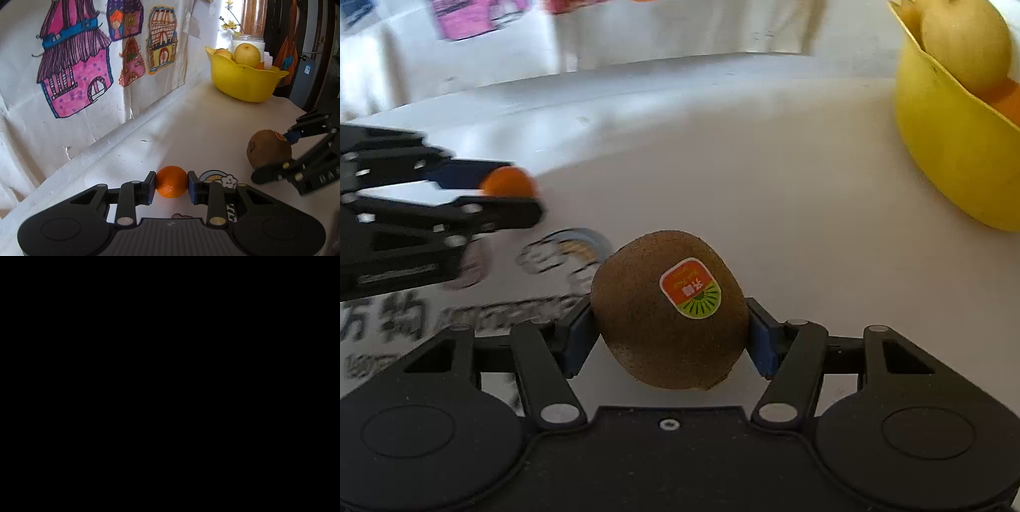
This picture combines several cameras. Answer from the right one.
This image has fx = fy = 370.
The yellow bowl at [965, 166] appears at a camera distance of 0.17 m.
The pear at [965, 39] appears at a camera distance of 0.12 m.
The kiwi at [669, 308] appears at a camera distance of 0.11 m.
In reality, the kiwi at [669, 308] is 0.05 m wide.
